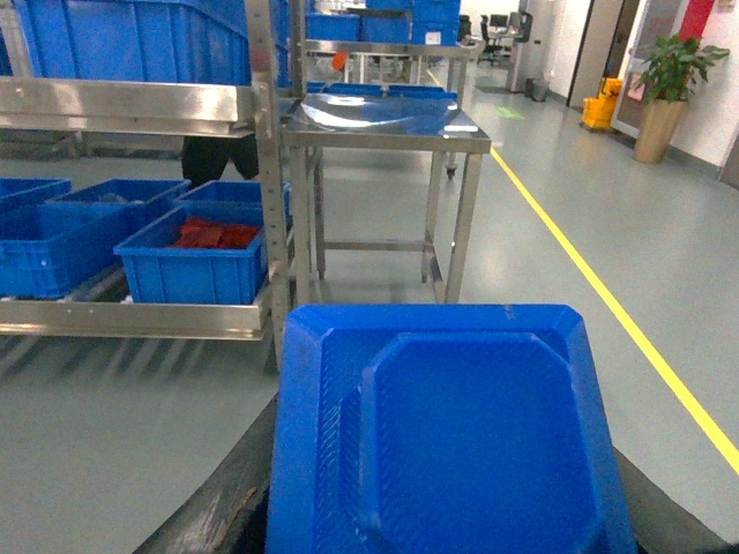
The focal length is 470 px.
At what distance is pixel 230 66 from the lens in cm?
117.9

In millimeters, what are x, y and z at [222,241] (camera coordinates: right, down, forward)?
(-499, -151, 1492)

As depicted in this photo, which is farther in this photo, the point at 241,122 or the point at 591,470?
the point at 241,122

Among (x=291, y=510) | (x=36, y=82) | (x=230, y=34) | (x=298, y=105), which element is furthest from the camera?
(x=298, y=105)

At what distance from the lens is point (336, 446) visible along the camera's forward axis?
0.063 metres

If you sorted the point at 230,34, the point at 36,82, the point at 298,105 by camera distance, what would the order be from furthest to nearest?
1. the point at 298,105
2. the point at 230,34
3. the point at 36,82

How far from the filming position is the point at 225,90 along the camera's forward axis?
0.950m

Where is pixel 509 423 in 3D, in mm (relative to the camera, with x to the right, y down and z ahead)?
(18, 18, 64)

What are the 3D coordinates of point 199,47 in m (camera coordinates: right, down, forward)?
(-0.375, -0.506, 0.974)

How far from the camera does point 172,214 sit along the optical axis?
1.511 metres

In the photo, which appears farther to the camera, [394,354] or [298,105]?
[298,105]

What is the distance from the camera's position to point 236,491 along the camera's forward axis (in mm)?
65

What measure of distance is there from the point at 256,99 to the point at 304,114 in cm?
30.8

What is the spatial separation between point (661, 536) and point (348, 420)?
0.145 ft

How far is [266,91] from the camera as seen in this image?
1.070 m

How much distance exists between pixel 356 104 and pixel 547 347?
5.373 feet

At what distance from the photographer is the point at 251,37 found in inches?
39.83

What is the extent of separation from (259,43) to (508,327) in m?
1.131

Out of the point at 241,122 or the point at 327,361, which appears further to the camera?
the point at 241,122

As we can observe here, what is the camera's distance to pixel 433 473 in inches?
2.48

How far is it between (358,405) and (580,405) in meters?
0.030

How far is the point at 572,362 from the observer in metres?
0.066
